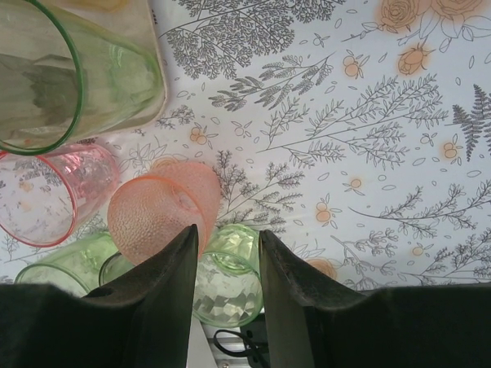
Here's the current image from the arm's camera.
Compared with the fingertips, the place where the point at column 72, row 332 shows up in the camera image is lower.
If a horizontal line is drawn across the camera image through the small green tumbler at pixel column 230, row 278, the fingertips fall above it.
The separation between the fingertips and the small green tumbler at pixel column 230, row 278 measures 0.207 meters.
